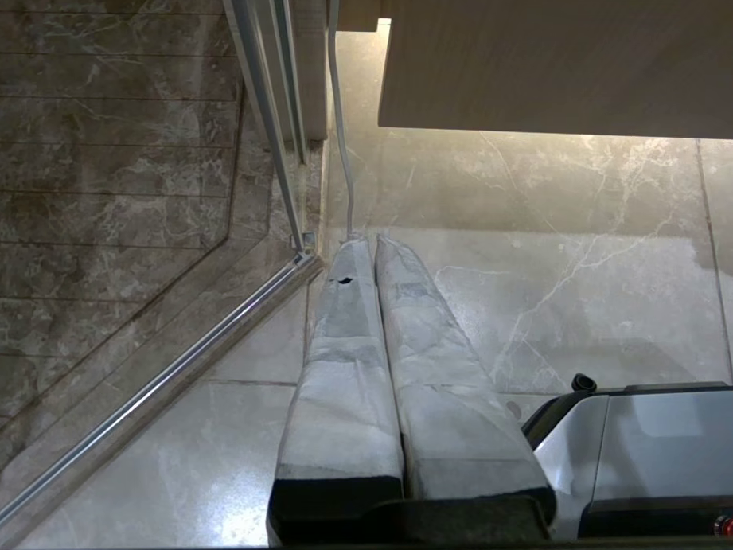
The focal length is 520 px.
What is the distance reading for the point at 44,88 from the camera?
779 millimetres

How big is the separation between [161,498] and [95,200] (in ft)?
1.400

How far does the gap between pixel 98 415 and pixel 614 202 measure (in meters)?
0.780

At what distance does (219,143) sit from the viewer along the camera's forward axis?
2.541 ft

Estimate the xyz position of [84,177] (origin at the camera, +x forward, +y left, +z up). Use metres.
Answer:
(0.739, 0.418, 0.144)

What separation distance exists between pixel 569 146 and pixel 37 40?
2.823 ft

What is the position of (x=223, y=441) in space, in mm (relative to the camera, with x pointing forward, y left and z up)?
(668, 190, -219)

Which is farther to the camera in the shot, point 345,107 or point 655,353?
point 345,107

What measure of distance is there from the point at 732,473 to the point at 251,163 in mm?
665

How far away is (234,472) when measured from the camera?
2.165ft

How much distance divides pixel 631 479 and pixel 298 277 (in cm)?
44.0

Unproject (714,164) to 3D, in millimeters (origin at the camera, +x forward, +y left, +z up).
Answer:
(825, -520, 166)

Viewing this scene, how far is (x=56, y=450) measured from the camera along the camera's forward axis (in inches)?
24.60

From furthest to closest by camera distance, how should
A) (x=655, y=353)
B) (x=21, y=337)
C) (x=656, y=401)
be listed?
(x=655, y=353) > (x=21, y=337) > (x=656, y=401)

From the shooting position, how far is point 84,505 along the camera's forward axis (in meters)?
0.636

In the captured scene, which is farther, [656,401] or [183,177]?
[183,177]

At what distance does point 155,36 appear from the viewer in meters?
0.817

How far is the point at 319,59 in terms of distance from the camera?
1.873 ft

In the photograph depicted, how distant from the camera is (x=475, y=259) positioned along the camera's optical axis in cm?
76.0

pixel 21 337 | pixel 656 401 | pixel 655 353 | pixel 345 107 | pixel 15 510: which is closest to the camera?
pixel 656 401

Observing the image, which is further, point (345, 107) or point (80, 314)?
point (345, 107)

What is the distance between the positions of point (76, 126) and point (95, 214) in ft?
0.508

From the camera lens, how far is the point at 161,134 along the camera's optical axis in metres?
0.771
